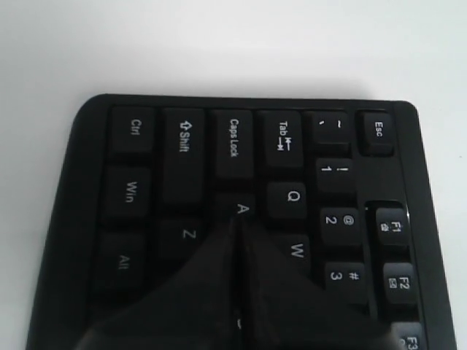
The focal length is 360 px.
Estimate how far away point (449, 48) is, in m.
0.19
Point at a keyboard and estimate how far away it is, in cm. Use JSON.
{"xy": [328, 171], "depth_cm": 13.6}
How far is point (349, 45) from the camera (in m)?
0.18
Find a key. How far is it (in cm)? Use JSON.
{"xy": [184, 151], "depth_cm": 13.5}
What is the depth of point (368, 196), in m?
0.14
